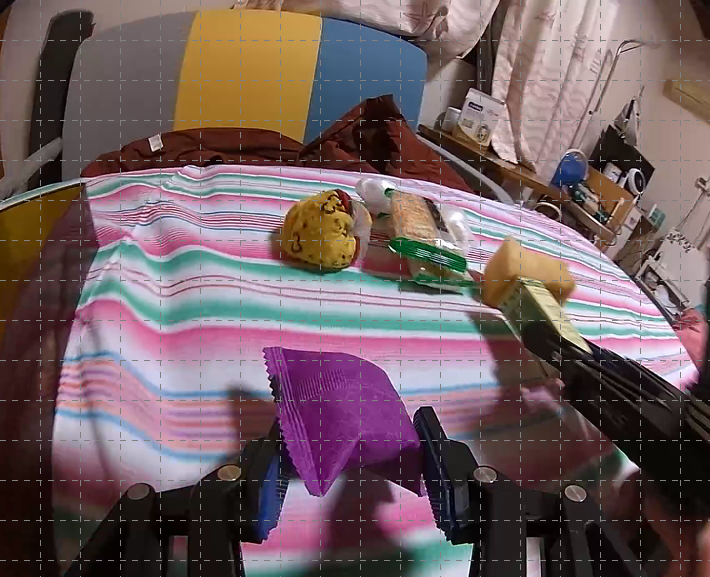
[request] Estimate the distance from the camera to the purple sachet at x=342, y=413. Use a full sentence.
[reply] The distance between the lens and the purple sachet at x=342, y=413 is 0.088 m.
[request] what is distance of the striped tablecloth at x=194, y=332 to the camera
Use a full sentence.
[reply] The scene depth at the striped tablecloth at x=194, y=332 is 0.153 m.
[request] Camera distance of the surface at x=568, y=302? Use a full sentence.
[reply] The range from the camera to the surface at x=568, y=302 is 0.316 m.
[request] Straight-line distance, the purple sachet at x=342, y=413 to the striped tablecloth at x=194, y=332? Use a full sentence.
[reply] In the real scene, the purple sachet at x=342, y=413 and the striped tablecloth at x=194, y=332 are separated by 0.107 m, point to point.
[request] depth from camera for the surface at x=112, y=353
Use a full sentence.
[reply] The distance from the camera to the surface at x=112, y=353 comes out to 0.114 m.
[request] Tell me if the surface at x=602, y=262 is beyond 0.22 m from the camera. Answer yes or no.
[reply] Yes
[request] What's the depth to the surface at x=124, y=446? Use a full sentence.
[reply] Looking through the camera, the surface at x=124, y=446 is about 0.085 m away.
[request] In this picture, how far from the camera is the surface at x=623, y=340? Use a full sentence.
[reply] The surface at x=623, y=340 has a depth from the camera of 0.295 m.
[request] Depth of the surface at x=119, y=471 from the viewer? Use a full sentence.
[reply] From the lens, the surface at x=119, y=471 is about 0.078 m away.
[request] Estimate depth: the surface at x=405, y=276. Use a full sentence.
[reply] In this image, the depth of the surface at x=405, y=276 is roughly 0.249 m.
